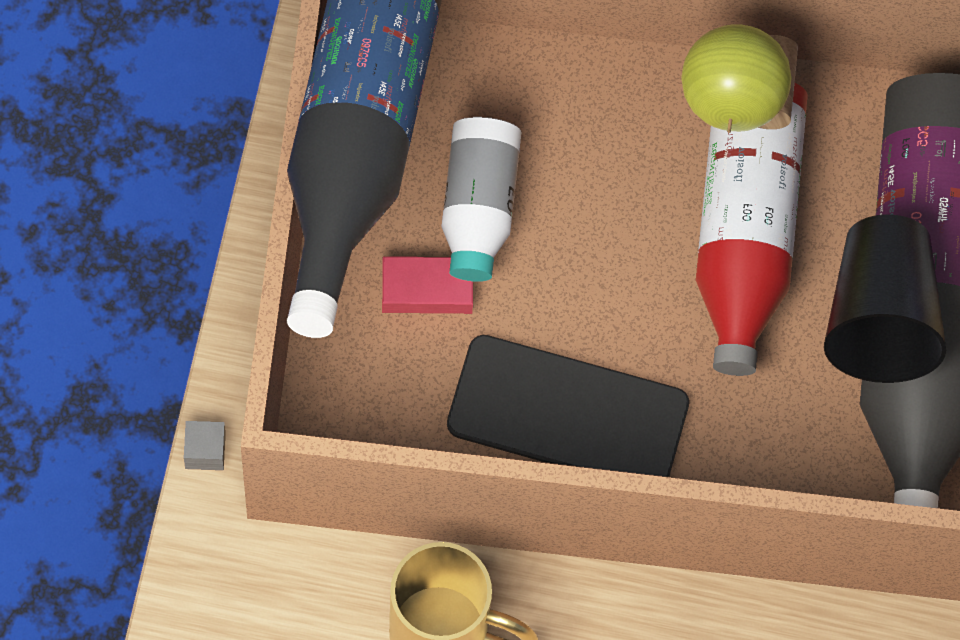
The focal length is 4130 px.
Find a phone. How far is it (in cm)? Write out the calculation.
Location: (565, 410)
Edge pixels: (458, 382), (678, 443)
Apparent size = √((678 - 458)² + (443 - 382)²) = 228 px
Actual size ≈ 15.9 cm
Distance = focal length × actual size / apparent size = 4130 × 15.9 / 228 = 288.0 cm
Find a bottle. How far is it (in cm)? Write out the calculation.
Location: (749, 232)
Edge pixels: (733, 375), (757, 128)
Apparent size = √((757 - 733)² + (375 - 128)²) = 248 px
Actual size ≈ 17.4 cm
Distance = focal length × actual size / apparent size = 4130 × 17.4 / 248 = 289.8 cm
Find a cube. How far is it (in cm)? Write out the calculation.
Location: (204, 445)
Edge pixels: (203, 469), (205, 422)
Apparent size = √((205 - 203)² + (469 - 422)²) = 47 px
Actual size ≈ 3.3 cm
Distance = focal length × actual size / apparent size = 4130 × 3.3 / 47 = 290.0 cm
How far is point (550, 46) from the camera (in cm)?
297.1
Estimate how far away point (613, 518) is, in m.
2.753
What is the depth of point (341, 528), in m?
2.850
